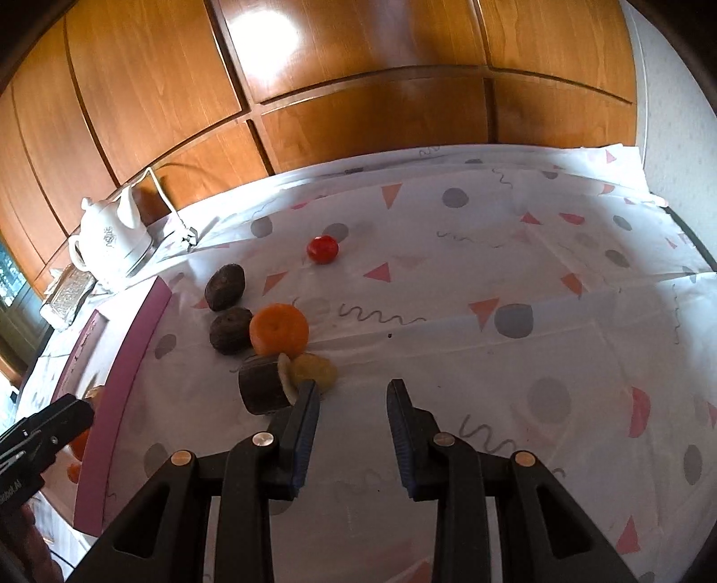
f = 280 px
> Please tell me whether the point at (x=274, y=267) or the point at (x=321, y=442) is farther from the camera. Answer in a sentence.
Depth comparison of the point at (x=274, y=267) and the point at (x=321, y=442): the farther is the point at (x=274, y=267).
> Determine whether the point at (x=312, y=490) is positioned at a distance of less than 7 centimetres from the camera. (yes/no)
no
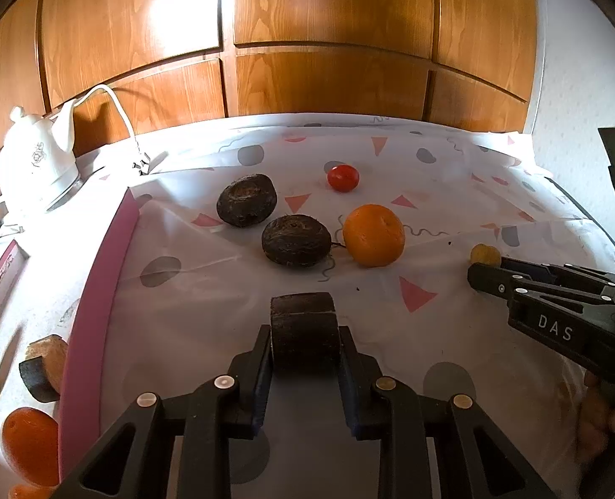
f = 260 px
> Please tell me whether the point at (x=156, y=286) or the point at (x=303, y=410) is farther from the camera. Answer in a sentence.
Depth comparison of the point at (x=156, y=286) and the point at (x=303, y=410): the farther is the point at (x=156, y=286).
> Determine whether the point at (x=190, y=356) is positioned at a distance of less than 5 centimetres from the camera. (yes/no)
no
